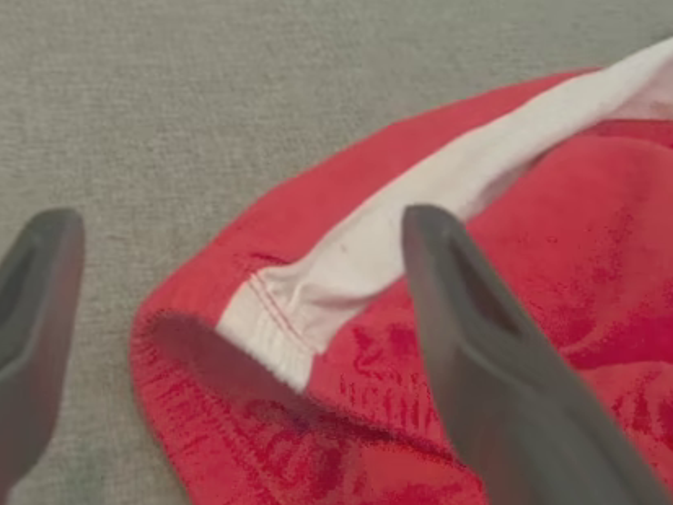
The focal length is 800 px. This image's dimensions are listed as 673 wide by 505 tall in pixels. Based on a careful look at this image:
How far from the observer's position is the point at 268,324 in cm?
16.4

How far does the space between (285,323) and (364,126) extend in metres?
0.091

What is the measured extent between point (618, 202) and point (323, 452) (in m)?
0.090

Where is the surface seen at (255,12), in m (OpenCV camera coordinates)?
(-0.027, -0.080, 0.259)

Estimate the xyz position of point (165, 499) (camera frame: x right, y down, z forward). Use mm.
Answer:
(-35, 51, 168)

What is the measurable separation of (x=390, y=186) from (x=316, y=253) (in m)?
0.028

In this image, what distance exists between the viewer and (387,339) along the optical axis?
0.170m

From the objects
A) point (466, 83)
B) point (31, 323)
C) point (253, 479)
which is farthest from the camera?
point (466, 83)

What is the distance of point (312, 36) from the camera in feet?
0.846

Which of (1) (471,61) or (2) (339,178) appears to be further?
(1) (471,61)

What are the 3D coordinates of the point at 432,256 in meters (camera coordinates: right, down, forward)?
(0.011, 0.000, 0.098)

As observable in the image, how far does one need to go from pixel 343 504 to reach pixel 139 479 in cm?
4.3

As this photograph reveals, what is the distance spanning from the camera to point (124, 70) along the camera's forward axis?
22.9cm

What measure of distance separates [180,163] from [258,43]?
0.191 feet

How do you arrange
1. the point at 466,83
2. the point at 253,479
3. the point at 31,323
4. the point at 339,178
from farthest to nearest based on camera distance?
the point at 466,83 → the point at 339,178 → the point at 253,479 → the point at 31,323

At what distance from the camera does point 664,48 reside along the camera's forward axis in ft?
0.740

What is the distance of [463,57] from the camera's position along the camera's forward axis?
0.886ft

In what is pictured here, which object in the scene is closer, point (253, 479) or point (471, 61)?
point (253, 479)

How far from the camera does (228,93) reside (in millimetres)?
233

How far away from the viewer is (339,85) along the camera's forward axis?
0.247 meters

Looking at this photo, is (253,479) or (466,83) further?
(466,83)

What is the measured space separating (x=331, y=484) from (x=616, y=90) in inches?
5.07

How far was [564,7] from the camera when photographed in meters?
0.303
